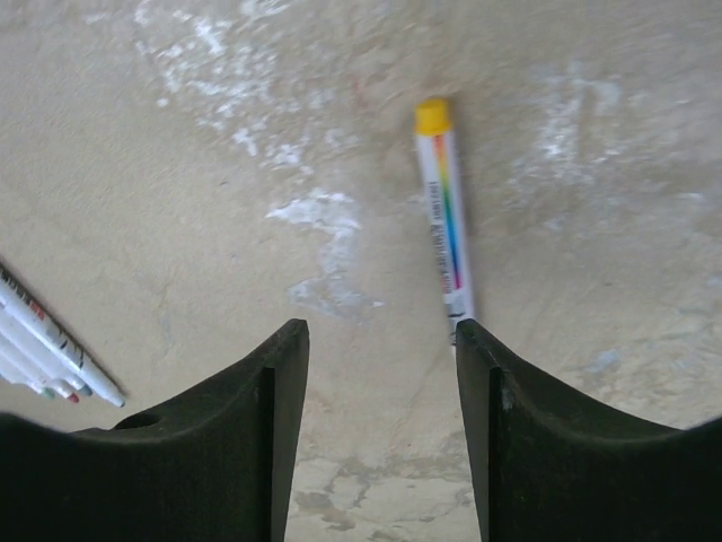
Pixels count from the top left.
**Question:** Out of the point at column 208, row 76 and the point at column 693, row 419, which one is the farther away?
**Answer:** The point at column 693, row 419.

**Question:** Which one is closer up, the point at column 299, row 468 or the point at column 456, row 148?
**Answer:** The point at column 456, row 148.

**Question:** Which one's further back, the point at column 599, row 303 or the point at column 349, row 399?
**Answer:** The point at column 349, row 399.

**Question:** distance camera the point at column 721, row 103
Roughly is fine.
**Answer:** 128mm.

